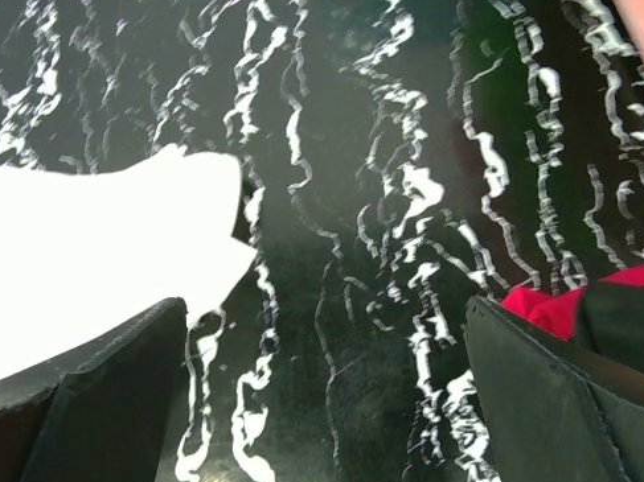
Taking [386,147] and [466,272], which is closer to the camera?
[466,272]

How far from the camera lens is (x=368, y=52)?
0.427 meters

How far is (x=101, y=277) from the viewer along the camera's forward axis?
0.393 m

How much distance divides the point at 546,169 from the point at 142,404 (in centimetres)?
32.7

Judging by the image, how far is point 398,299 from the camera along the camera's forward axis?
13.70 inches

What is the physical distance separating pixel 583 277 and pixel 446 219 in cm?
9.6

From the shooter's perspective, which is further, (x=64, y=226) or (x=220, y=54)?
(x=220, y=54)

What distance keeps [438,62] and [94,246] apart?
12.09 inches

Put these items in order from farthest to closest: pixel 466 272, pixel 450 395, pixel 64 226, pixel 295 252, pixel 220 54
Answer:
pixel 220 54
pixel 64 226
pixel 295 252
pixel 466 272
pixel 450 395

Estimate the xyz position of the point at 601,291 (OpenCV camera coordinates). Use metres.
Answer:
(0.121, 0.022, 0.221)

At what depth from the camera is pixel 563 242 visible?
0.341 m

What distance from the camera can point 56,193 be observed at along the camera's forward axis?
425mm

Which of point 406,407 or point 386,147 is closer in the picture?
point 406,407

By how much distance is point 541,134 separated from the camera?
372 millimetres

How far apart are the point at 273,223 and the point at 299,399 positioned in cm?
12.8

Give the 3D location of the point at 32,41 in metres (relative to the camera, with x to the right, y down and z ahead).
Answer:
(-0.283, -0.195, 0.505)

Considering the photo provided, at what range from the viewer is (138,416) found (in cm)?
11.4

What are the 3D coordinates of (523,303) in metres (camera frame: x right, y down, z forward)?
(0.124, 0.038, 0.317)

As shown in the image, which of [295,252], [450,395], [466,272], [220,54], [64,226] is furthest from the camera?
[220,54]

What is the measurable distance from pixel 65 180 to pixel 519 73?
37.3cm

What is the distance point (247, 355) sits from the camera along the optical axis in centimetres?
35.2

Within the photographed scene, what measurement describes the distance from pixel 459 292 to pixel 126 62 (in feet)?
1.174

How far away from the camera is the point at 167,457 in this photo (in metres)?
0.337
